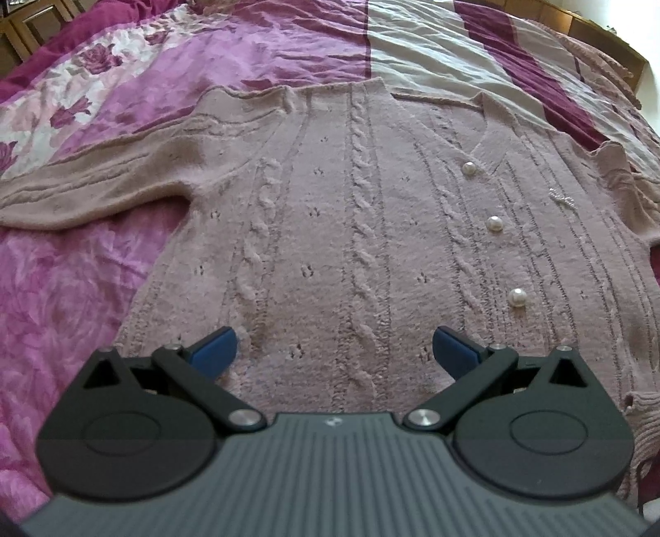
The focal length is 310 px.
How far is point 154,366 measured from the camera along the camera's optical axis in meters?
0.079

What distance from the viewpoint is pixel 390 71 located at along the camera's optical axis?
1.293 ft

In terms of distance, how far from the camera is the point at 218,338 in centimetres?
11.7

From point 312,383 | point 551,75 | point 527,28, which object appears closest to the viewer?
point 312,383

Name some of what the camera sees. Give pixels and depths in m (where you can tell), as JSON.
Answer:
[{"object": "dusty-pink cable-knit cardigan", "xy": [354, 231]}, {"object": "small sparkly motif", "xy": [562, 199], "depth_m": 0.246}, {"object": "bedspread", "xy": [256, 54], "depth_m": 0.441}]

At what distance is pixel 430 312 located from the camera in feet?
0.569

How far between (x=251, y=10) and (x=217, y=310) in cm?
88.7

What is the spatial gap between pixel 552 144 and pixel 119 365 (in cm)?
46.4

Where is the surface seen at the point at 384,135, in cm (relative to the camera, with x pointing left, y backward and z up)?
(-4.9, -28.6, 11.7)

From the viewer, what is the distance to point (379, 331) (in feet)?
0.543

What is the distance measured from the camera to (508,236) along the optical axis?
0.691ft

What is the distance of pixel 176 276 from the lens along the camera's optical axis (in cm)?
17.4

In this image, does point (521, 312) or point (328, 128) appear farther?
point (328, 128)

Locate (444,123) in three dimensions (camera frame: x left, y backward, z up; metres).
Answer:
(-0.125, -0.312, 0.148)

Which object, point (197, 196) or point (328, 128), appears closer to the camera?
point (197, 196)

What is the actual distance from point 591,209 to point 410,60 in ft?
1.251

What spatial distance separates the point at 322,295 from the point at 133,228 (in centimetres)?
15.5

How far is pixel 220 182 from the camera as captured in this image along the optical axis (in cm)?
22.5
